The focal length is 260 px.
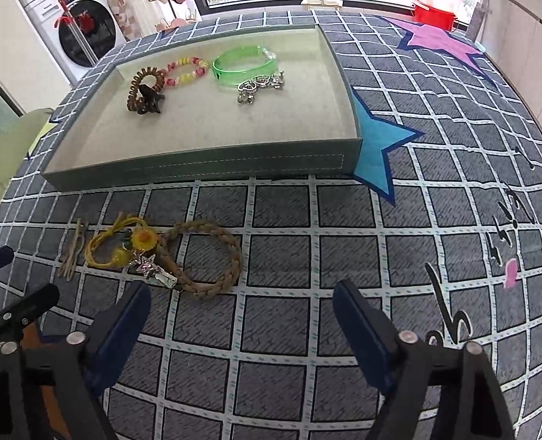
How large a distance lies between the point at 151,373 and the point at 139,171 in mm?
147

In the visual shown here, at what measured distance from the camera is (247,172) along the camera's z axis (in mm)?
183

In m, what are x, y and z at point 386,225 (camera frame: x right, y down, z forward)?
(0.076, 0.004, 0.160)

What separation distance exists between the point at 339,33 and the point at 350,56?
75 mm

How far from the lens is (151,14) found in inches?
50.80

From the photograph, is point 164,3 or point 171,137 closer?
point 171,137

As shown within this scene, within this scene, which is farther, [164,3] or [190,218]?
[164,3]

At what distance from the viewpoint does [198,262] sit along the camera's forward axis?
16.1cm

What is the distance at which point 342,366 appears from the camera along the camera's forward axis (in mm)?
124

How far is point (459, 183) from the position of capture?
0.547 ft

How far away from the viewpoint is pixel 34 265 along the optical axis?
17.3 centimetres

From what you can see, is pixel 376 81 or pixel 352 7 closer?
pixel 376 81

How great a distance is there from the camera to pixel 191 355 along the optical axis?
13.4 centimetres

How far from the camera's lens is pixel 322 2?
1252mm

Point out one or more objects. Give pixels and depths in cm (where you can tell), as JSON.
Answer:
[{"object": "beige hair clip", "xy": [73, 249], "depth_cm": 17.3}, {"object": "grey-green tray", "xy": [205, 166], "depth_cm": 17.7}, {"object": "brown braided band", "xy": [209, 259]}, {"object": "bead bracelet", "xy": [186, 70]}, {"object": "green bangle", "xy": [244, 65]}]

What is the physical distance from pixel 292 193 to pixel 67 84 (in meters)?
1.213

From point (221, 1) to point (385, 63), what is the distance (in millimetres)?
2005

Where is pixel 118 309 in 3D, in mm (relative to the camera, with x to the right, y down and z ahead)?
(-53, 32, 77)
